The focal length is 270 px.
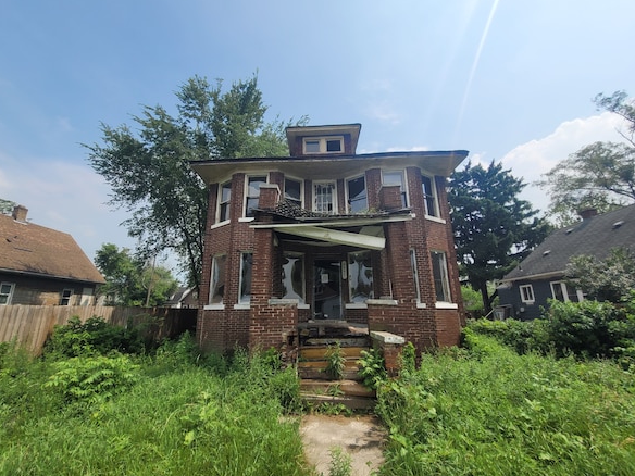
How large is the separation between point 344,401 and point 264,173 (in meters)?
8.34

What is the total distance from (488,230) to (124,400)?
27.0 metres

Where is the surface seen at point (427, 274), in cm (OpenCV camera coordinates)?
(372, 122, 928)

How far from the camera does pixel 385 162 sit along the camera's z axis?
1035 centimetres

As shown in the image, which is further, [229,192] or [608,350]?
[229,192]

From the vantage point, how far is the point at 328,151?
12.7 metres

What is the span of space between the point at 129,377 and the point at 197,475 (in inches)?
131

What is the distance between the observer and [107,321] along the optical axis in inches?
345

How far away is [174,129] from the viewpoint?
544 inches

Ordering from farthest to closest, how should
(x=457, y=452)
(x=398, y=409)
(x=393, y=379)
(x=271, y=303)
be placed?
(x=271, y=303) > (x=393, y=379) > (x=398, y=409) > (x=457, y=452)

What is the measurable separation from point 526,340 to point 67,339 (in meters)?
13.2

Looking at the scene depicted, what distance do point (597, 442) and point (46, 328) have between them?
11105mm

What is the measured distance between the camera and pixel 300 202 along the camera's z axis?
10.9m

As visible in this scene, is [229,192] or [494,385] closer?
[494,385]

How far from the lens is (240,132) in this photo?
14.6m

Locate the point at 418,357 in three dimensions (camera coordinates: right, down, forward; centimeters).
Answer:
(208, 247, 571)

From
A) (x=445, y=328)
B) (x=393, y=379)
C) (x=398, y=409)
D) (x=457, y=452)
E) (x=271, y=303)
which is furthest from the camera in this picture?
(x=445, y=328)

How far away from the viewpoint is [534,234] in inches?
951

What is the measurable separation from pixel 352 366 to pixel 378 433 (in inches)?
67.0

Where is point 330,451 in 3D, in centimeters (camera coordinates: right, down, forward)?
(15, 265, 338)

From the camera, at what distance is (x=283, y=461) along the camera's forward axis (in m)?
2.80

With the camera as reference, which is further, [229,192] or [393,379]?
[229,192]

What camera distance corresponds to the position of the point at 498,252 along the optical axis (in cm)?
2338
